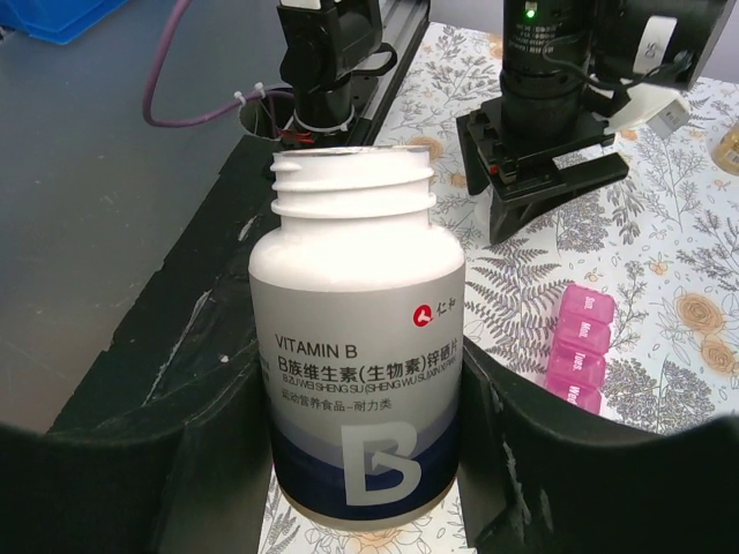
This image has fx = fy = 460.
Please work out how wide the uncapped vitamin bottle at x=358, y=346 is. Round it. Maybe 5 centimetres.
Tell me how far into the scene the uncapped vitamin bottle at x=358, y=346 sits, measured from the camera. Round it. Close to 9 centimetres.
